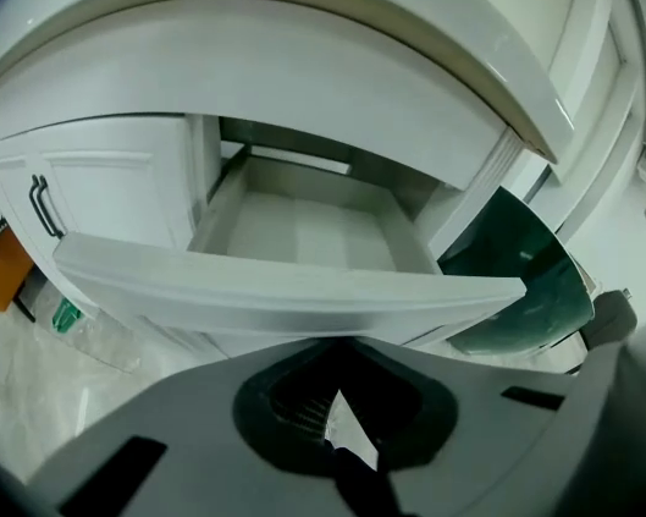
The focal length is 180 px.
> Pixel (435, 232) is how far from the camera? Round it.
8 inches.
> Can you tell how far pixel (431, 215) is from the camera? Round it.
8 inches.
> depth check: pixel (443, 126) vs pixel (496, 176), which is farther
Pixel (496, 176).
> Pixel (460, 142) — depth? Round it.
5 inches.
> What's the distance to pixel (330, 100) from the camera position? Round it.
4 inches.
> Calculate the distance from pixel (496, 176) to pixel (431, 215). Round it.
4 inches.
> What distance separates pixel (418, 159) from the camera? Round it.
6 inches.
